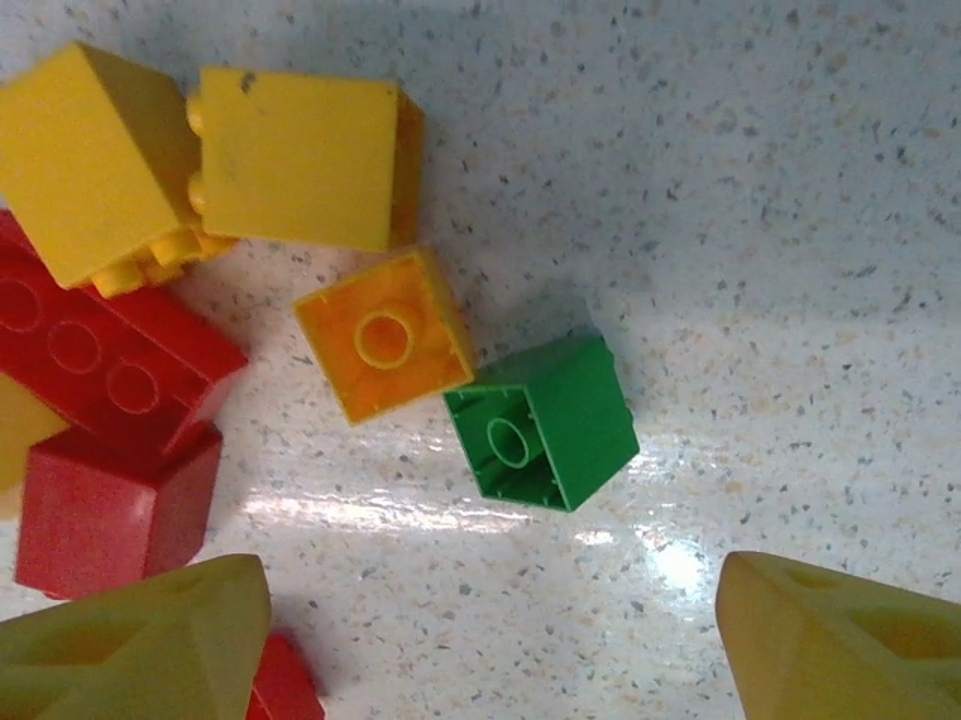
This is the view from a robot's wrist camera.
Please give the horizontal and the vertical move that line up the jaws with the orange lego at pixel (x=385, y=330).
Correction is 2.4 centimetres left and 1.9 centimetres up.
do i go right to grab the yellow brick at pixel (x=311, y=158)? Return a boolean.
False
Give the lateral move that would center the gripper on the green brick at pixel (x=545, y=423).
1.2 centimetres right, approximately.
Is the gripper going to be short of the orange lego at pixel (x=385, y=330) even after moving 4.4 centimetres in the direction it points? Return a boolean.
True
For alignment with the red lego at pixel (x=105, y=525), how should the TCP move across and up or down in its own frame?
You'd move 9.1 centimetres left and 2.2 centimetres down.
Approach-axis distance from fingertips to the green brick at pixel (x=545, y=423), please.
Approx. 3.8 centimetres.
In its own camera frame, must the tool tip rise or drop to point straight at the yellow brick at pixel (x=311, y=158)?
Should be up.
